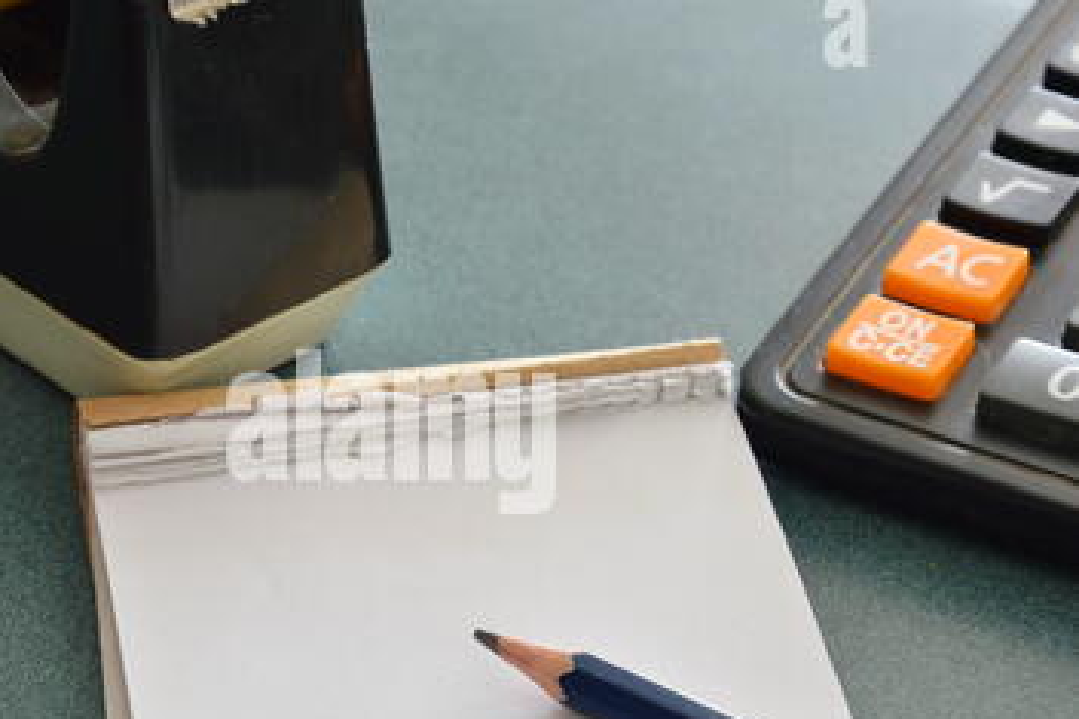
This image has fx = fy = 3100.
- State how much farther from the camera the point at (597, 108) is than the point at (68, 497). A rough figure will do.
- ~6 centimeters
- How far from the orange ac button at (958, 273) is the point at (533, 62)? A rough figure will do.
- ~8 centimeters
- Let me check the distance from the white notepad at (386, 662) to the point at (597, 108). A rough figure will do.
- ~10 centimeters
- Which has the larger depth value, the point at (108, 261) or the point at (533, 62)?
- The point at (533, 62)
- Estimate the camera's range to the white notepad at (386, 662). A rough figure will do.
- ~31 centimeters
- Estimate the camera's range to the orange ac button at (958, 273). A rough figure will do.
- ~33 centimeters
